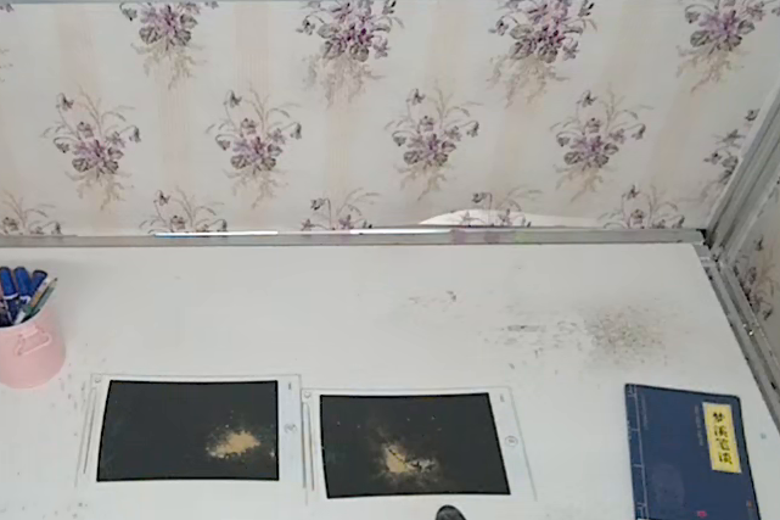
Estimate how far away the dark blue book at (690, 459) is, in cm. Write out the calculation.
Real size ≈ 13.5 cm
Edge pixels: (630, 459), (751, 459)
Apparent size = 751 − 630 = 121 px
Focal length ≈ 890 px
Distance from the camera = focal length × real size / apparent size = 890 × 13.5 / 121 = 99.3 cm
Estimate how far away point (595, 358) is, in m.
1.115
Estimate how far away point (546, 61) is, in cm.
109.6
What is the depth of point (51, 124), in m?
1.145
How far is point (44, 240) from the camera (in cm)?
127.0
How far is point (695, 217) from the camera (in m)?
1.268
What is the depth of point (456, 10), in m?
1.045
